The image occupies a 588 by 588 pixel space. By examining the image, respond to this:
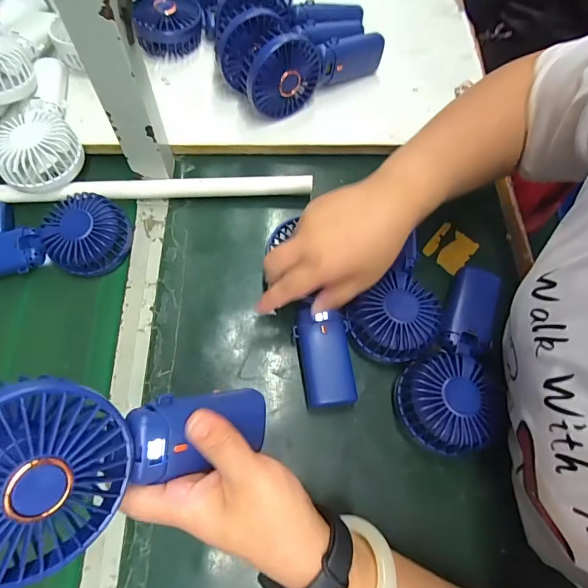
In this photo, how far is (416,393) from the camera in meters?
0.362

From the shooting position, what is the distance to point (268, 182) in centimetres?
45.2

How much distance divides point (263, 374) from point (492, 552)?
0.789ft

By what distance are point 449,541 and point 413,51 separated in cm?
56.2

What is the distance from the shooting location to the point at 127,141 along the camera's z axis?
389mm

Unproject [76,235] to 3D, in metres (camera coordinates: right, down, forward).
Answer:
(-0.221, -0.059, 0.397)

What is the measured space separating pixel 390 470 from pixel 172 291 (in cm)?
26.8

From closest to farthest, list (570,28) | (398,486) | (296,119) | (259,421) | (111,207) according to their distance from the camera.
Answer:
(259,421) → (398,486) → (111,207) → (296,119) → (570,28)

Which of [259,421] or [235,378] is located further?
[235,378]

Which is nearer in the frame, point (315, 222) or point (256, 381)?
point (315, 222)

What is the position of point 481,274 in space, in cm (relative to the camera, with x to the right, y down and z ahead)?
(18.9, -2.0, 43.2)

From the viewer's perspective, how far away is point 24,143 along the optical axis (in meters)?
0.395

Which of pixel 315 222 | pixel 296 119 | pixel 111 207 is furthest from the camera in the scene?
pixel 296 119

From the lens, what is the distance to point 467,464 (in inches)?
15.25

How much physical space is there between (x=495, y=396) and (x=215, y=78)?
1.535 ft

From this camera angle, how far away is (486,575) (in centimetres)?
35.1

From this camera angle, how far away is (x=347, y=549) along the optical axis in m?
0.252

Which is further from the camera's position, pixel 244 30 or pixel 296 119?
pixel 296 119

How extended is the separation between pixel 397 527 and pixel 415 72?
514 mm

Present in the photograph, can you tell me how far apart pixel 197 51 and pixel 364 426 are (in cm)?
49.6

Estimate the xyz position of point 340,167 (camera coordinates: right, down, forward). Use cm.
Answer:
(5.5, -15.4, 50.0)

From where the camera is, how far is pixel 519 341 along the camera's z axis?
303 millimetres

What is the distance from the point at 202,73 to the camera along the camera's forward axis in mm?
515
